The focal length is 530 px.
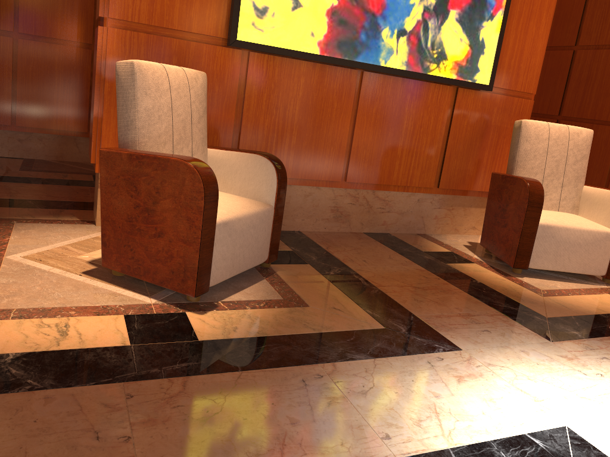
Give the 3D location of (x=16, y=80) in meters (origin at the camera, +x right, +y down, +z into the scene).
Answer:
(-2.53, -1.12, 4.62)

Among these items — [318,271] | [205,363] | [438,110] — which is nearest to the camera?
[205,363]

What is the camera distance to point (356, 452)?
1.42 m

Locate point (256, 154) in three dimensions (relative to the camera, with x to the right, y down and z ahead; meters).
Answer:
(-0.25, -0.27, 2.67)

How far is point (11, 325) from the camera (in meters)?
1.83

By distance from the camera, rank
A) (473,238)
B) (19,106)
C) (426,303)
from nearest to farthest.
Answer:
(426,303) < (473,238) < (19,106)

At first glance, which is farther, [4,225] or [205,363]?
[4,225]

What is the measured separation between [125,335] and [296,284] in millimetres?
958

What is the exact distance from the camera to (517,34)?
12.9 feet

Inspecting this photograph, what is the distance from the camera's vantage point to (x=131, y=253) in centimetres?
228

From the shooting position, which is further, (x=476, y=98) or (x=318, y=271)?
(x=476, y=98)

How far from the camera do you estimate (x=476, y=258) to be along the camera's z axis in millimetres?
3577

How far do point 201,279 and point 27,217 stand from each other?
1.51 metres

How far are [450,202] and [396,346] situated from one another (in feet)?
7.37

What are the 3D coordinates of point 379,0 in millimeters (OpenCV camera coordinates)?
(474, -1315, 3347)

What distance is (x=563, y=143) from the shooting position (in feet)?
11.9

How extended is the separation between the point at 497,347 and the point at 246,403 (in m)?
1.18

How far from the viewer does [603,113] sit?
5.72 metres

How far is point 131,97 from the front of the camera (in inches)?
90.3

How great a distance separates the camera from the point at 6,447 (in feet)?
4.13

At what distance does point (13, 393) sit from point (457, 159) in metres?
3.32

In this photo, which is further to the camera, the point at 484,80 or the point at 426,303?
the point at 484,80

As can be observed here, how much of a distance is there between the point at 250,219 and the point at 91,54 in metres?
3.22
